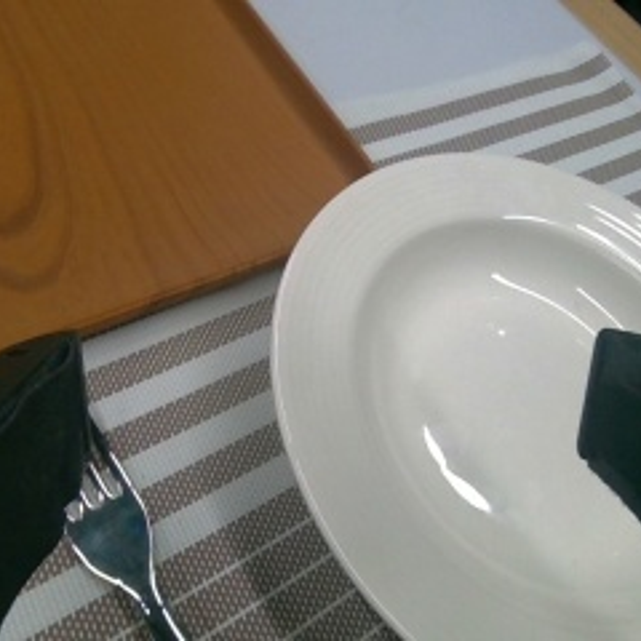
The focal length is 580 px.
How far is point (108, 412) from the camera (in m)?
0.194
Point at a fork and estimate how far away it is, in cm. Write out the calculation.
Pixel: (108, 530)
Endpoints: (73, 549), (147, 525)
Apparent size = sqrt((147 - 73)^2 + (549 - 525)^2) = 78 px
Physical size: about 2.2 cm
Depth = focal length * physical size / apparent size = 580 * 2.2 / 78 = 16.4 cm
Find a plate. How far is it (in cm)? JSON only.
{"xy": [466, 265], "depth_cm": 24.2}
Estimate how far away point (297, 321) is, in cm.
18.8
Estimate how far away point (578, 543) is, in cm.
20.1
